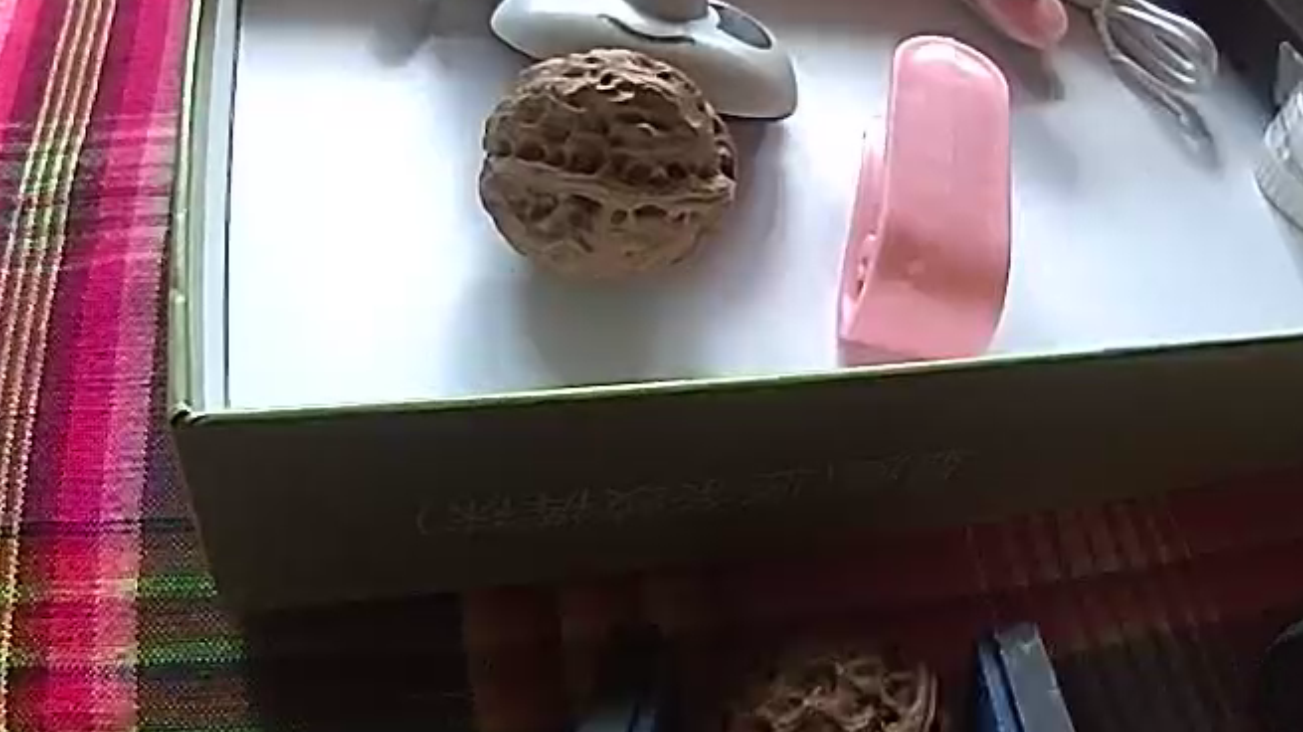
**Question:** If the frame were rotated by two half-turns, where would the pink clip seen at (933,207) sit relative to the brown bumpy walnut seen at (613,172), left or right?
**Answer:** Right

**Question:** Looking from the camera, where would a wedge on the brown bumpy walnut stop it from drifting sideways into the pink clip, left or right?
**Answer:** Right

